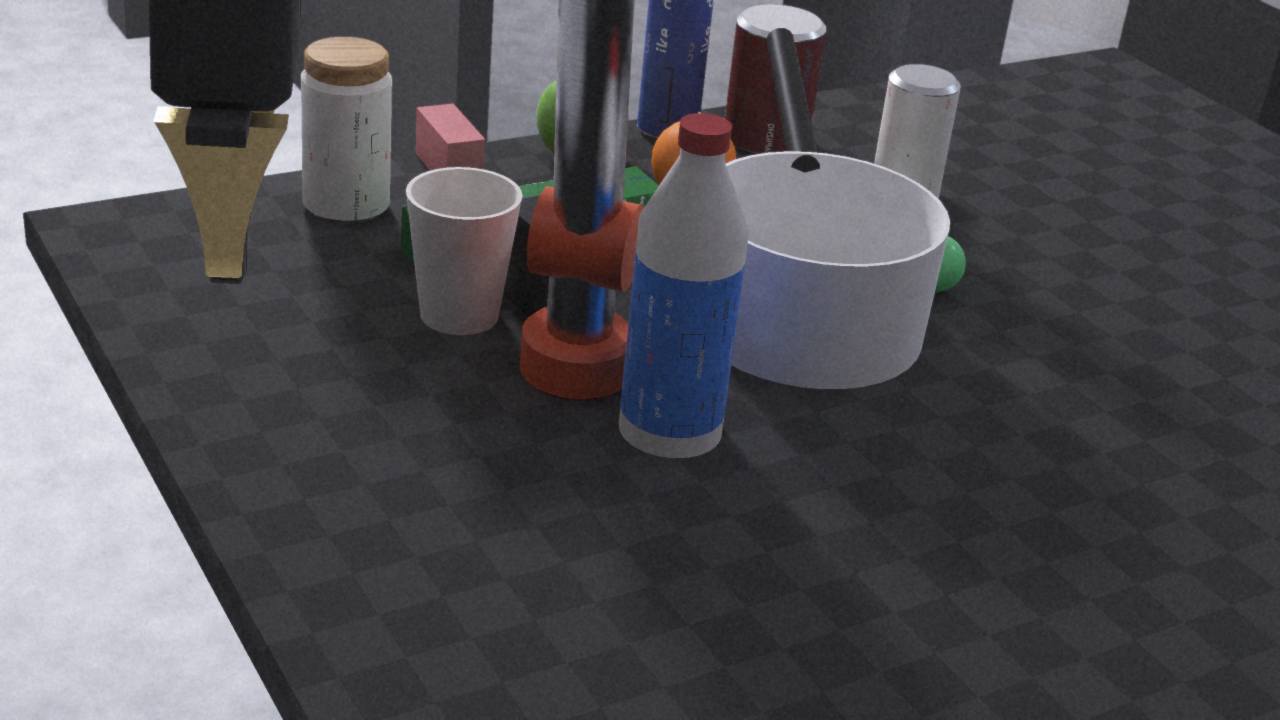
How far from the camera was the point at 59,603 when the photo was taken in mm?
2090

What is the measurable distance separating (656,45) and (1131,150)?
0.44m

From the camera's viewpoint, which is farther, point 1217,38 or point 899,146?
point 1217,38

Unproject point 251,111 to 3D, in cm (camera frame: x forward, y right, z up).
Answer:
(53.5, -11.8, 7.5)

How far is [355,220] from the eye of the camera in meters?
1.31

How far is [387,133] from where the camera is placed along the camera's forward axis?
4.240 ft

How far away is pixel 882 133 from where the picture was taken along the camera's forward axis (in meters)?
1.32

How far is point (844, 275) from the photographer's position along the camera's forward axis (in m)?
1.13

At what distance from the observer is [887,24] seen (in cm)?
305.1

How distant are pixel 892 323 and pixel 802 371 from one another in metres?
0.07

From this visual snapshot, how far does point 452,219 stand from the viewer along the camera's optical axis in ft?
3.72

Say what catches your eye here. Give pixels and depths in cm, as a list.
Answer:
- block (447, 138): 136.1 cm
- cup (462, 246): 114.6 cm

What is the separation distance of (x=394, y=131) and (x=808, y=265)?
1.99 m

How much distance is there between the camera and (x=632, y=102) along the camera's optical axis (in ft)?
11.49

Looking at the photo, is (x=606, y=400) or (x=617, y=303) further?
(x=617, y=303)

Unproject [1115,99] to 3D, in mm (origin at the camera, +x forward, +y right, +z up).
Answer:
(1658, 448, 245)

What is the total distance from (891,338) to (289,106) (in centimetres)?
237.5
